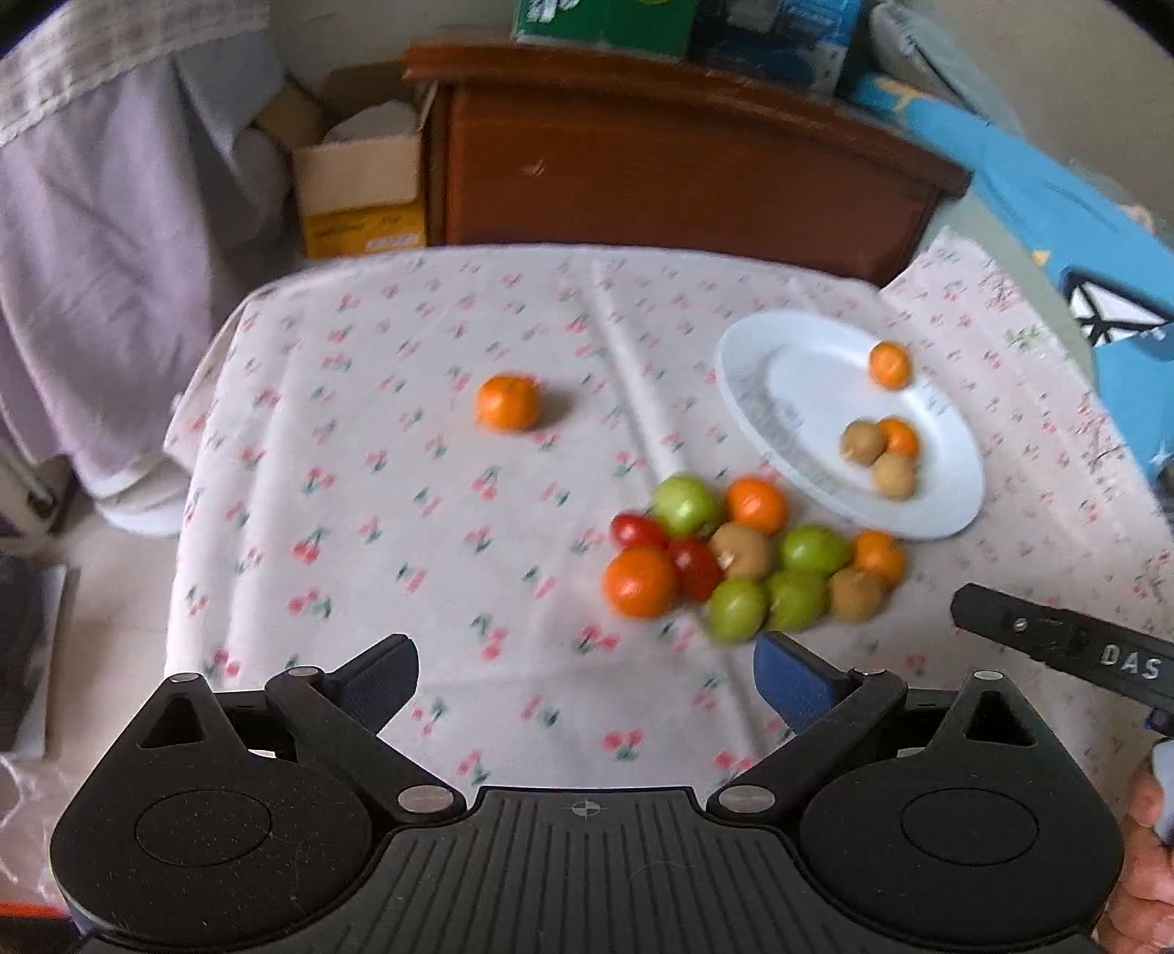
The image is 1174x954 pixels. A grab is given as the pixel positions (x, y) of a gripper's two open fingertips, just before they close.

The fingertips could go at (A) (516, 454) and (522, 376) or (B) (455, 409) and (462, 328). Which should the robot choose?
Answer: A

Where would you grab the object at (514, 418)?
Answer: [[469, 449], [537, 375]]

